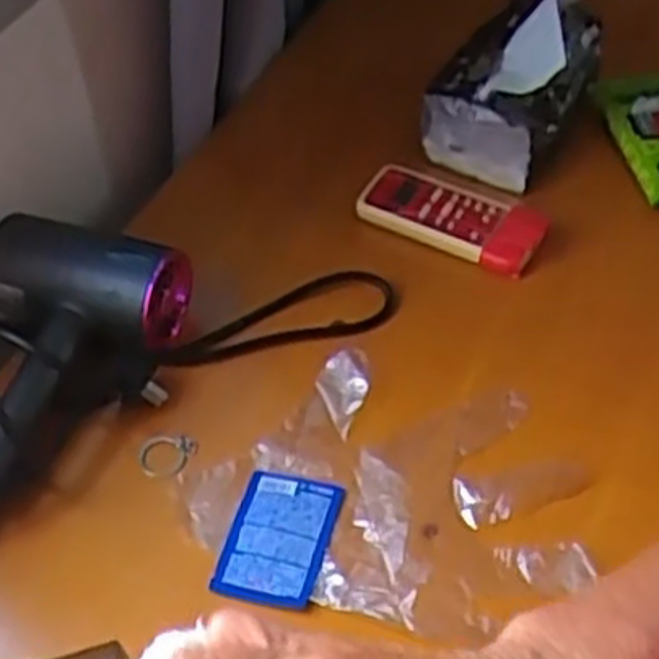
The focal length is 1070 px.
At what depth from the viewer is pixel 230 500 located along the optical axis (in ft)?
2.187

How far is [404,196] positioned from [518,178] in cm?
8.8

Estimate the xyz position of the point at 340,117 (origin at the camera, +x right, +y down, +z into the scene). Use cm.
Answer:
(0.8, -15.8, 81.2)

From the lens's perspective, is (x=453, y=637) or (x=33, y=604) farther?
(x=33, y=604)

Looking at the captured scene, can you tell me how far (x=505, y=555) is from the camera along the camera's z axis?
627mm

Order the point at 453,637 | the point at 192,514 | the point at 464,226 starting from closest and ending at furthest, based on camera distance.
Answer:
the point at 453,637 < the point at 192,514 < the point at 464,226

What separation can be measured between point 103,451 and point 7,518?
0.072 meters

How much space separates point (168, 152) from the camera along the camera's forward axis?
0.878 meters

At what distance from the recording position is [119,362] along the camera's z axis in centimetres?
69.3

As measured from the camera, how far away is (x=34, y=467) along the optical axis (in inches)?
25.57

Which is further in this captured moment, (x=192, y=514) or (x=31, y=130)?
(x=31, y=130)

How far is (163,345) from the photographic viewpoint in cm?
70.8

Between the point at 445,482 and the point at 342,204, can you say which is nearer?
the point at 445,482

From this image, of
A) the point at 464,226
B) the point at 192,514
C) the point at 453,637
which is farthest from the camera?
the point at 464,226

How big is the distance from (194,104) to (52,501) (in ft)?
1.172

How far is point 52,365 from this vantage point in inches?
24.58

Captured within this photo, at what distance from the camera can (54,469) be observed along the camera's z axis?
25.89 inches

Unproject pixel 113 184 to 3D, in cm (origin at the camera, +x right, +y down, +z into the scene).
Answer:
(-17.5, -11.7, 86.5)

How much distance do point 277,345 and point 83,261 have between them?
5.57 inches

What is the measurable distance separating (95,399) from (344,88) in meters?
0.315

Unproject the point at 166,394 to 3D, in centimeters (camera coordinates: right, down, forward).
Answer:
(-10.8, 4.3, 70.5)

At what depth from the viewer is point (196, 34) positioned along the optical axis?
826mm

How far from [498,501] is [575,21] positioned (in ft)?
1.259
